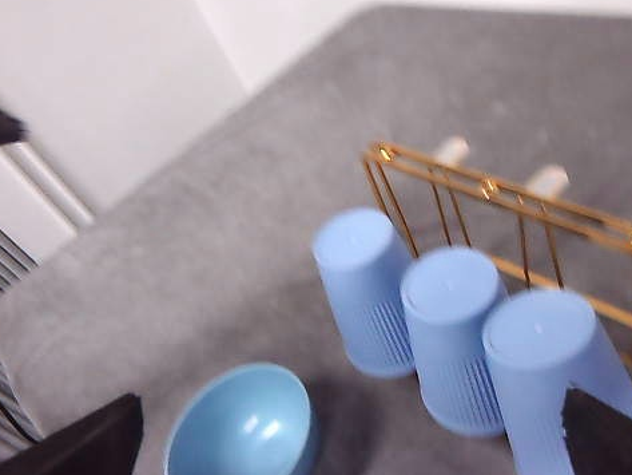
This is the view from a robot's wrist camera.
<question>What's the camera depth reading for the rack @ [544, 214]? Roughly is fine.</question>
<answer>0.32 m</answer>
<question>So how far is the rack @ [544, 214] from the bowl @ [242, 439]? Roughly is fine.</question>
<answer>0.31 m</answer>
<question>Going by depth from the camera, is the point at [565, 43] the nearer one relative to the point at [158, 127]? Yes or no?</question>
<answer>yes</answer>
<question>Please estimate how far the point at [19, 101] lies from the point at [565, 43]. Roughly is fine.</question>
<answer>1.20 m</answer>
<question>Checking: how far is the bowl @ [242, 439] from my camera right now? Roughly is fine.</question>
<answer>0.49 m</answer>
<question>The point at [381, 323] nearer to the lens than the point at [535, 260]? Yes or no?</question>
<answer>yes</answer>
